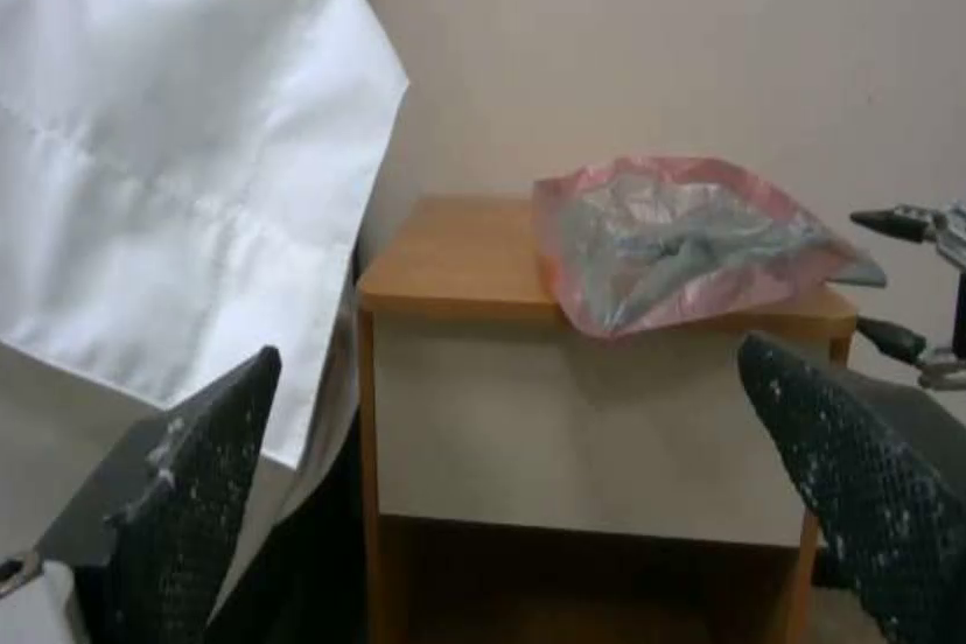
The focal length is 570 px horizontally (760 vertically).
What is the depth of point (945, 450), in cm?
7.9
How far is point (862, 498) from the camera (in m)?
0.086
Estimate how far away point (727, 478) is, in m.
0.491
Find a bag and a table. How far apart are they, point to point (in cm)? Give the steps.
Bag: pixel (673, 243), depth ≈ 48.2 cm
Table: pixel (453, 254), depth ≈ 54.6 cm
Offset across the image ≈ 18.9 cm
Depth offset = 54.6 − 48.2 = 6.4 cm
Total distance = √(offset across the image² + depth offset²) = √(18.9² + 6.4²) = 20.0 cm
